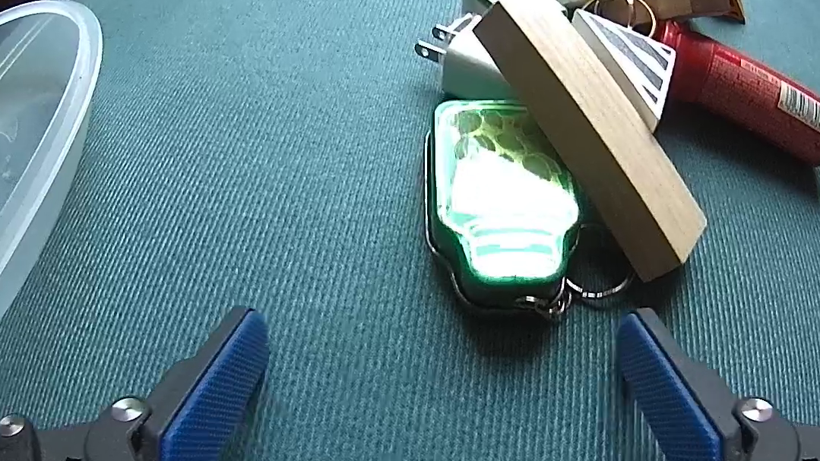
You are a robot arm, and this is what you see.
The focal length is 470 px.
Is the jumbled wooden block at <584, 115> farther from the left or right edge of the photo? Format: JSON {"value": "left"}
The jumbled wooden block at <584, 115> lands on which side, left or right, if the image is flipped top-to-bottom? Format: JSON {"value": "right"}
